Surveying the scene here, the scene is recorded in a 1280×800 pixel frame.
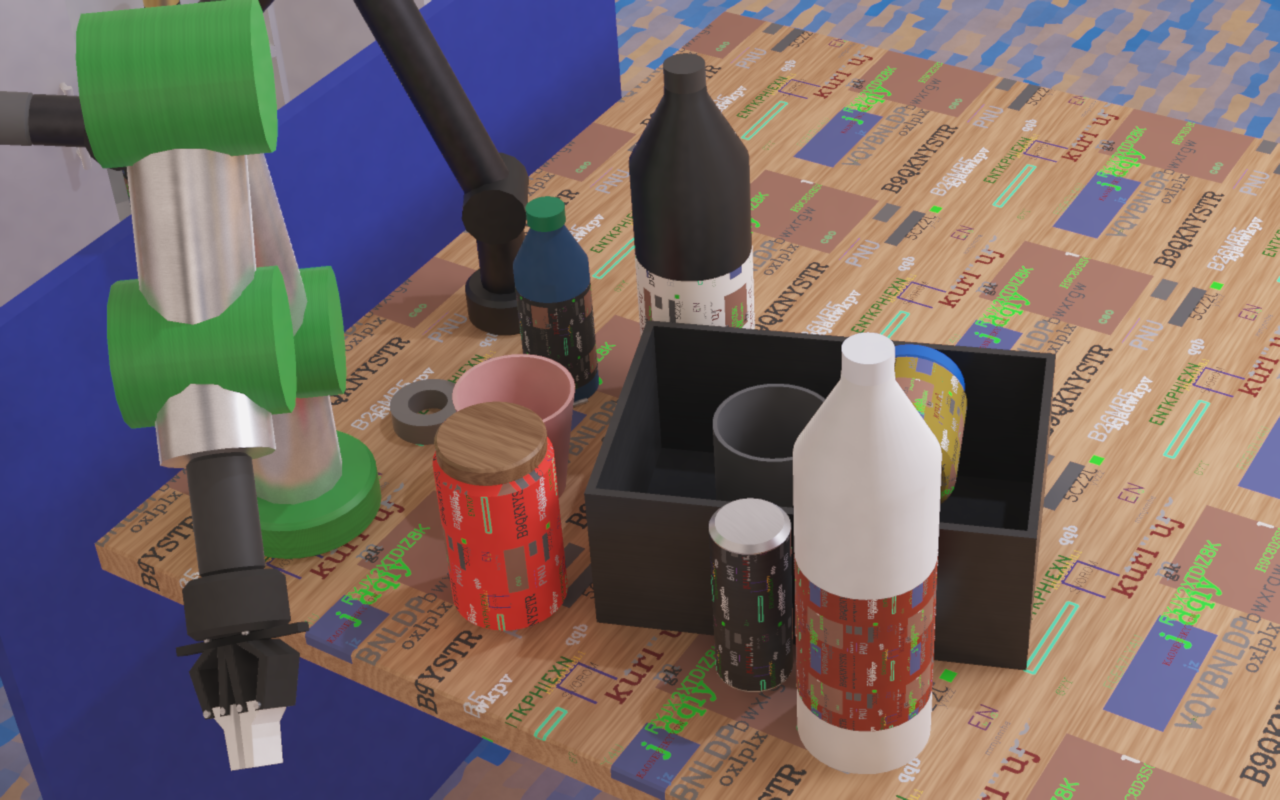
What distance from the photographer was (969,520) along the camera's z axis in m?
1.544

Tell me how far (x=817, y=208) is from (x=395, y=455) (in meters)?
0.478

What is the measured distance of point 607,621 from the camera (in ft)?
4.865

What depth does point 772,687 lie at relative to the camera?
141.9cm

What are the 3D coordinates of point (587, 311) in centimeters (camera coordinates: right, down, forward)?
(-4.1, -6.9, 164.5)

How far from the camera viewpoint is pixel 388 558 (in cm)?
155.2

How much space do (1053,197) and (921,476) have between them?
72.4 centimetres

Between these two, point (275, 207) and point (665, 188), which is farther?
point (665, 188)

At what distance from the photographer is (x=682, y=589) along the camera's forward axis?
1.448 metres

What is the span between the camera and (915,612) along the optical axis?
1.285 m

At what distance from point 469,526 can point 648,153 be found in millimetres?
299

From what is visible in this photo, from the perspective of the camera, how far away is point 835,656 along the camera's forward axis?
1303mm

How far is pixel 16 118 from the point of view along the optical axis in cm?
164.5

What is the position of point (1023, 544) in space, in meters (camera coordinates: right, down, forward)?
(0.247, 0.093, 1.357)

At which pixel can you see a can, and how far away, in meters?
(752,594), 1.363 meters

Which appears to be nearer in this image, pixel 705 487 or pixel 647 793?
pixel 647 793

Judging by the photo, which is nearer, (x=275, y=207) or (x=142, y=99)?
(x=142, y=99)

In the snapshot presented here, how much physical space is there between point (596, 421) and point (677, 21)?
7.781 feet
